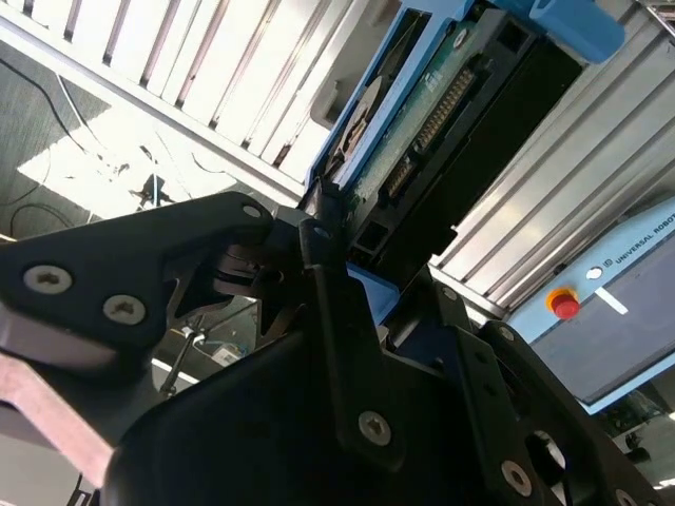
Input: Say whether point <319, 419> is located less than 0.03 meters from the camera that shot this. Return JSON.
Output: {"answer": false}
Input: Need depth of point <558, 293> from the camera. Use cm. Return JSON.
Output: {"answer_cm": 50}
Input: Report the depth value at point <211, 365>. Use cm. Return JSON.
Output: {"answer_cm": 178}
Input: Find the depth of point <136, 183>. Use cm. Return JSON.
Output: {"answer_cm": 140}
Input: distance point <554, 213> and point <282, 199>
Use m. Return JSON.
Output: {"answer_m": 0.32}
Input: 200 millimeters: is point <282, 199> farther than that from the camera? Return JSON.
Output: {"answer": true}
